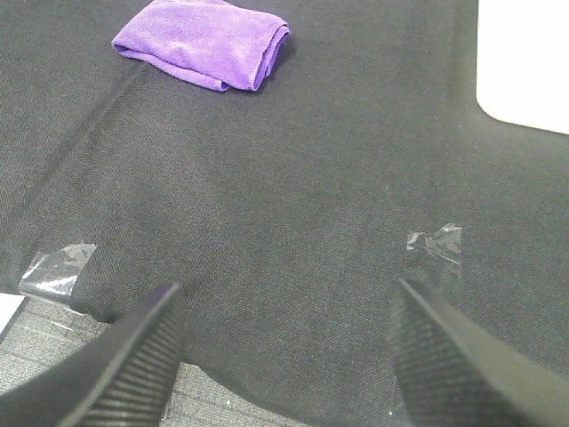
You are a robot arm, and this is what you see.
- Is the towel seen at (206, 42) sitting left or right of the fingertips? Answer in a sentence.
- Compared with the jaws, the towel seen at (206, 42) is off to the left.
- Up or down, and how much, to bring the fingers in line with the towel seen at (206, 42) in the wrist camera picture? Answer in a sentence.
- The up/down offset of the towel seen at (206, 42) from the tool axis, in the gripper frame, is 57 millimetres up.
- How far must I push the gripper forward so the fingertips line up with the towel seen at (206, 42)? Answer in a sentence.
- The axial distance from the jaws to the towel seen at (206, 42) is 430 millimetres.
